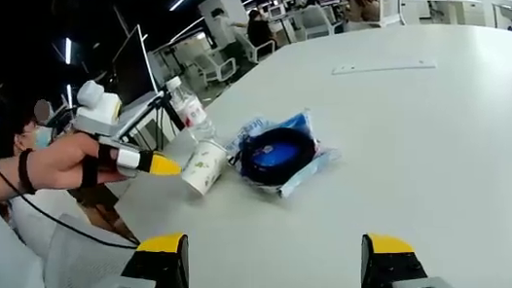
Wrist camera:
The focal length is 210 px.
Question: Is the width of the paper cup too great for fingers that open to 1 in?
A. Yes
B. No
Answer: A

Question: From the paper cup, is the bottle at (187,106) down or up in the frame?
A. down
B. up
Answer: B

